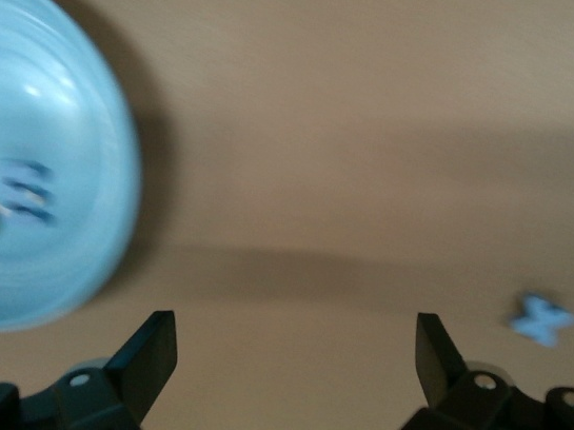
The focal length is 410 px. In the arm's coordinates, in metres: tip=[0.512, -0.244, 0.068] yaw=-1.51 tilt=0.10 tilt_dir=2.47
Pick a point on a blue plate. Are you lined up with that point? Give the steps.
Blue plate: pixel (59, 144)
Spot straight below the gripper: (312, 267)
Offset right in the image ≈ -0.141 m
Offset up in the image ≈ 0.075 m
Image right, in the arm's axes = (cos(yaw), sin(yaw)) = (cos(-1.51), sin(-1.51)) = (0.061, -0.998)
Image up, in the arm's axes = (-sin(yaw), cos(yaw)) = (0.998, 0.061)
Move = offset right × image right + offset up × image up = -0.141 × (0.061, -0.998) + 0.075 × (0.998, 0.061) = (0.066, 0.145) m
Target = tip + move = (0.512, -0.244) + (0.066, 0.145) = (0.578, -0.099) m
Length of the move = √(0.066² + 0.145²) = 0.159 m
Lined up (within 0.02 m)? 0.159 ≥ 0.02, so no
